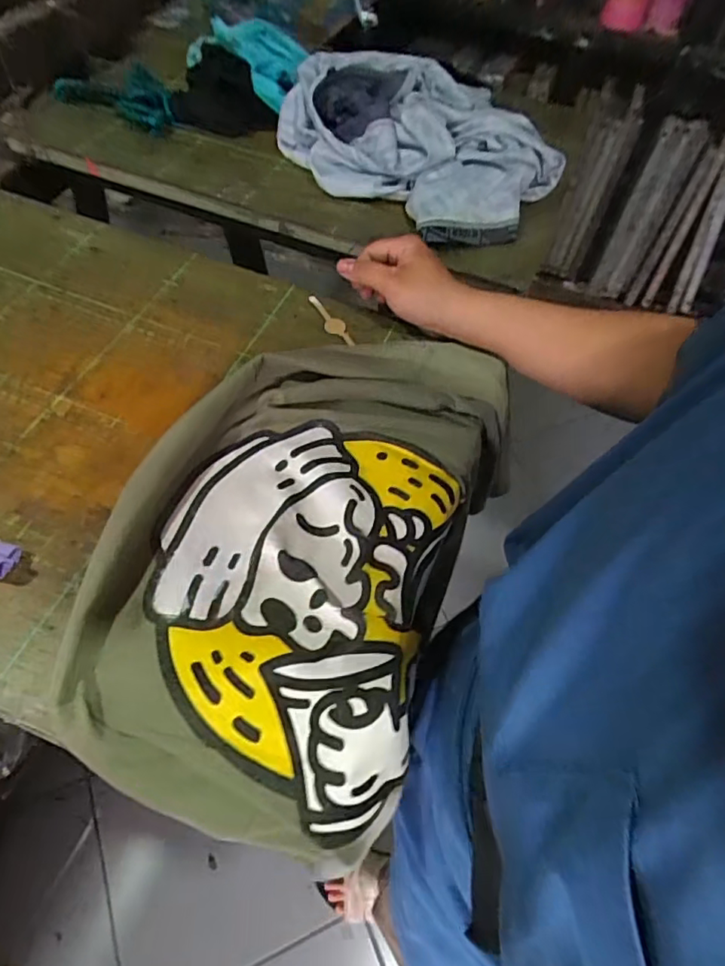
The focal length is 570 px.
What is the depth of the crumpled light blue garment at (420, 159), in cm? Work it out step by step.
Endpoints: (297, 70), (554, 191)
True span ~ 30.6 cm
Span in pixels = sqrt((554 - 297)**2 + (191 - 70)**2) = 284 px
Distance = focal length * true span / span in pixels = 570 * 30.6 / 284 = 61.4 cm
